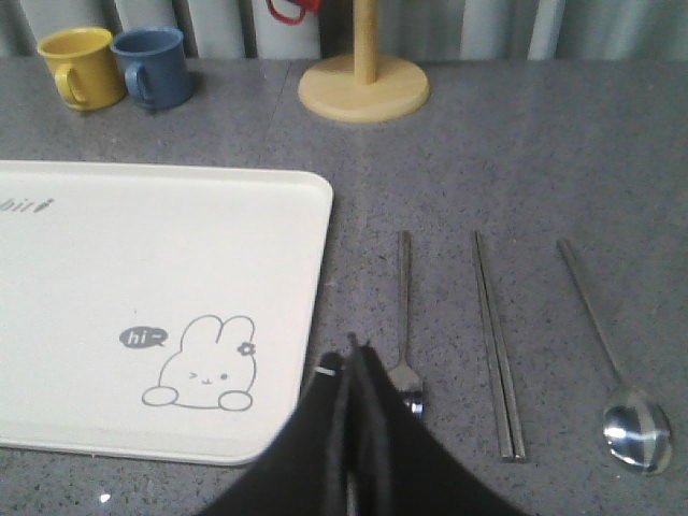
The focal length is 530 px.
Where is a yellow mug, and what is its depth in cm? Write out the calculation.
Position in the image: (77, 54)
Edge pixels: (70, 28), (93, 108)
Apparent size = √((93 - 70)² + (108 - 28)²) = 83 px
True size ≈ 8.9 cm
Distance = focal length · true size / apparent size = 530 · 8.9 / 83 = 56.8 cm
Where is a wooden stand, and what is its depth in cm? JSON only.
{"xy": [363, 86], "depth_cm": 57.4}
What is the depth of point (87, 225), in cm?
43.1
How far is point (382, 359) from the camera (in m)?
0.337
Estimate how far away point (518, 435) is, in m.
0.297
